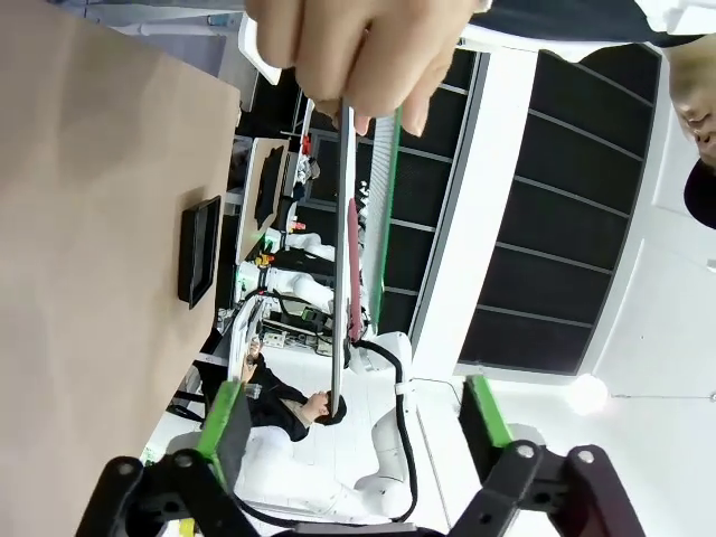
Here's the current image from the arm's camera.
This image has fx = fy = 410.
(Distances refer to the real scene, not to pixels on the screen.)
line length the point at (603, 410) to the point at (641, 467):
1.14 meters
deeper object, the point at (663, 403) vs the point at (537, 498):
The point at (663, 403)
the point at (603, 410) distance from lens:
4.73 meters
the point at (515, 351) distance to camera:
5.37 meters
the point at (641, 467) depth estimate:
3.70 meters
camera range to the point at (54, 493):
0.28 meters
